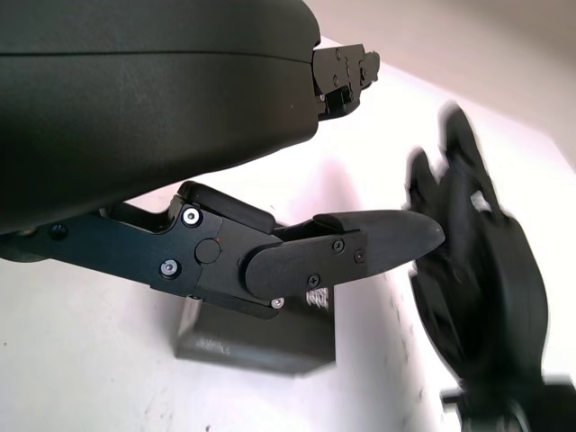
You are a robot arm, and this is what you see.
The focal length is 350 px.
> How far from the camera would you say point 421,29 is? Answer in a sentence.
In this image, the depth of point 421,29 is roughly 59.6 centimetres.
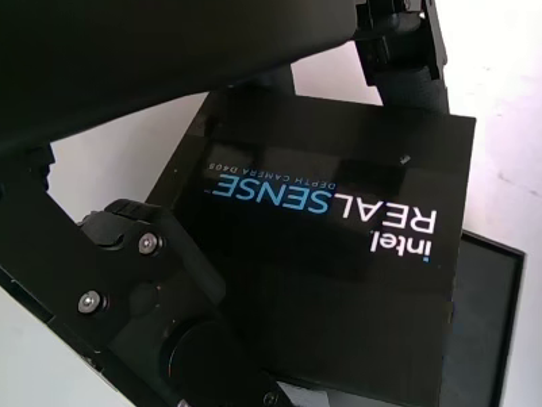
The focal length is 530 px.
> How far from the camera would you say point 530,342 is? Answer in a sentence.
In this image, the depth of point 530,342 is roughly 23.3 centimetres.
